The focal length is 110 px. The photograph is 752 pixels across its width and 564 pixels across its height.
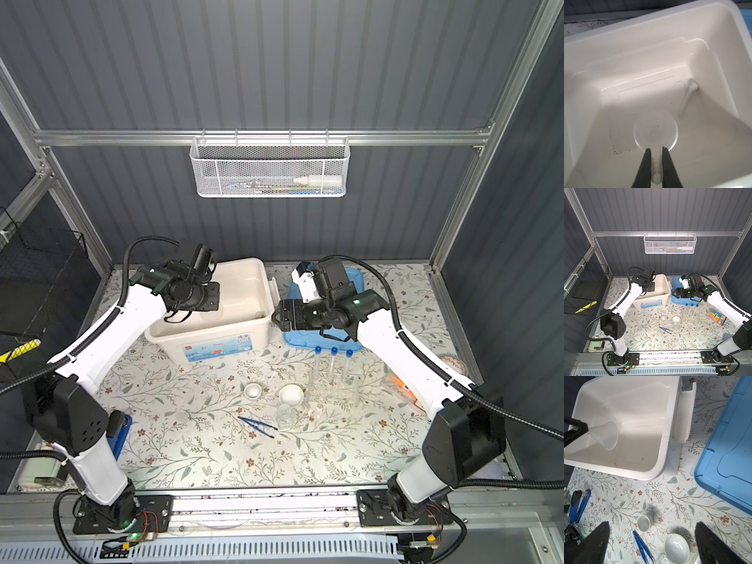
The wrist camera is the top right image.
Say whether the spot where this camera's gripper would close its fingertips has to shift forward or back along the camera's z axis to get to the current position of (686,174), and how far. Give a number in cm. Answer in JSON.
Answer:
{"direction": "forward", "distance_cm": 5.9}

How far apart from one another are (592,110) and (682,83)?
9.73 inches

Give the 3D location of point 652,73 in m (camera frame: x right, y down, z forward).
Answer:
(-0.018, -0.056, 0.310)

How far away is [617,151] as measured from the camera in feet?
0.941

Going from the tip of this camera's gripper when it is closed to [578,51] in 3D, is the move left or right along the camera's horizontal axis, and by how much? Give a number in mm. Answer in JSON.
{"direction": "left", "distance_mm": 121}

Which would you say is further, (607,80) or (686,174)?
(607,80)

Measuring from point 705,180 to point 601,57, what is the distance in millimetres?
235

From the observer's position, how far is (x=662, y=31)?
0.172 m

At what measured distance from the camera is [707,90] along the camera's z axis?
26.3cm

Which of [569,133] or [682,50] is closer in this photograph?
[569,133]

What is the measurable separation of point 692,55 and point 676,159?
223mm

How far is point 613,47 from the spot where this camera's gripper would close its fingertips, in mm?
163

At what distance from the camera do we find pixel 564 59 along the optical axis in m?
0.166

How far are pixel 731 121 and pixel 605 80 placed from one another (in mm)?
296

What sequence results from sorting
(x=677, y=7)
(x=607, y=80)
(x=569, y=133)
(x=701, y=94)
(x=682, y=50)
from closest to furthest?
(x=677, y=7) < (x=569, y=133) < (x=682, y=50) < (x=607, y=80) < (x=701, y=94)

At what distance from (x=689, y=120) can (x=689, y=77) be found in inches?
4.59

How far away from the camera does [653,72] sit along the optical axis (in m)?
0.310

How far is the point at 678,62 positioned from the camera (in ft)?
0.977

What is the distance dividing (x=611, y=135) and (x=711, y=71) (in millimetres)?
295

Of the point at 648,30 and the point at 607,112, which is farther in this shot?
the point at 607,112

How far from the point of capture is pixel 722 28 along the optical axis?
0.572ft

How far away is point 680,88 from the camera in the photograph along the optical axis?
1.020 ft

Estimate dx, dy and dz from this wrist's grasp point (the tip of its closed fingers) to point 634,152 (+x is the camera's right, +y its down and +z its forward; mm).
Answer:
(-61, 97, 190)

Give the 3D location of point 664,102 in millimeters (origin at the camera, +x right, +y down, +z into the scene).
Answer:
(19, 23, 305)

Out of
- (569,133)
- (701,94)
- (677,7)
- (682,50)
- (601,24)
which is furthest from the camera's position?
(601,24)

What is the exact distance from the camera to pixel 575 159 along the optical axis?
0.578 feet

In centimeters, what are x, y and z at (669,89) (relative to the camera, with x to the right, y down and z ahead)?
(3.5, -1.3, 31.0)
